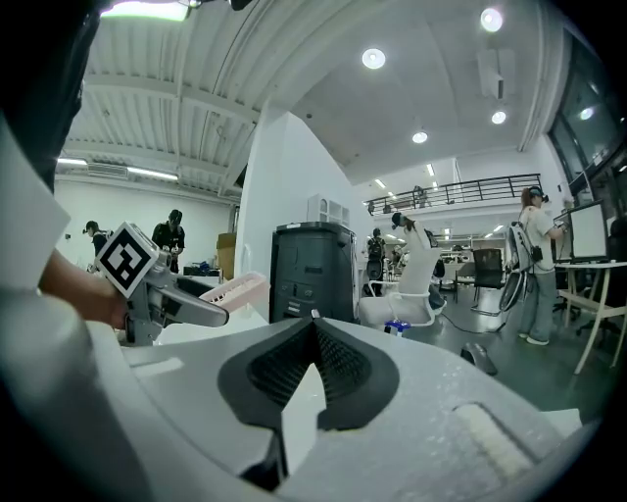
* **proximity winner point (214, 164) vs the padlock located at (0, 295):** No padlock visible.
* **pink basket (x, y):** (235, 289)
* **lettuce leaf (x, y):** Not found.
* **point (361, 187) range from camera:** 6.69 meters.
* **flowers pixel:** Not in the image.
